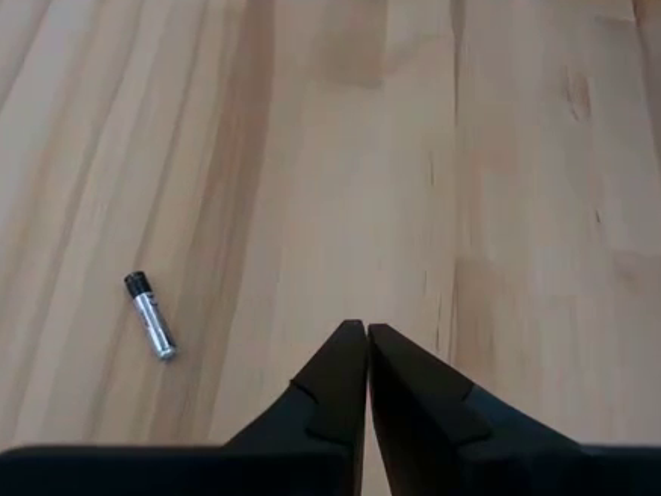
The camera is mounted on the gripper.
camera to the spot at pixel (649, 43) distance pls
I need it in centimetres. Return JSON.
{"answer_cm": 35.9}
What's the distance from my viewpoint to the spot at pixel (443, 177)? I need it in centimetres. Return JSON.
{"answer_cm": 28.6}
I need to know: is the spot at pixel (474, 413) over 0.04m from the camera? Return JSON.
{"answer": true}
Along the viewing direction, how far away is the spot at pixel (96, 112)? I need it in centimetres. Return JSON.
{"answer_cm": 26.9}
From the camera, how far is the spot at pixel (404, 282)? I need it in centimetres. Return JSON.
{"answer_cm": 25.6}
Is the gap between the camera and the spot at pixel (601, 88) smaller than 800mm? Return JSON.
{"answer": true}
